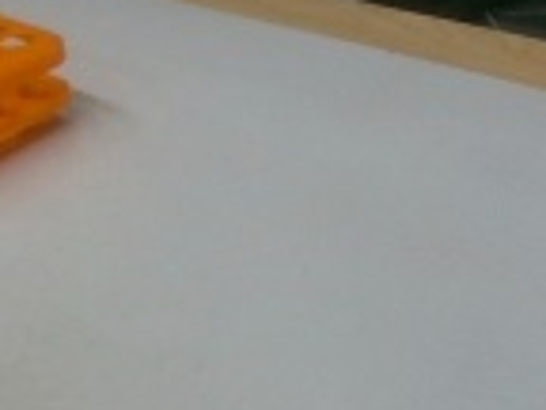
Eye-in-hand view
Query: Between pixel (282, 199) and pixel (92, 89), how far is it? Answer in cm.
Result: 15.7
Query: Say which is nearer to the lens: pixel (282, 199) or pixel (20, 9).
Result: pixel (282, 199)
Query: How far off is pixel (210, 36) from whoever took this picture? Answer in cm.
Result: 50.6
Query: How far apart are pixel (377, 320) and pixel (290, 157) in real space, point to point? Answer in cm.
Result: 11.6
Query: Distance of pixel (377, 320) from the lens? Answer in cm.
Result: 29.6
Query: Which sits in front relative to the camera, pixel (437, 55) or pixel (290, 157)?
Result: pixel (290, 157)
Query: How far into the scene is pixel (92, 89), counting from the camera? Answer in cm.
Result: 46.0
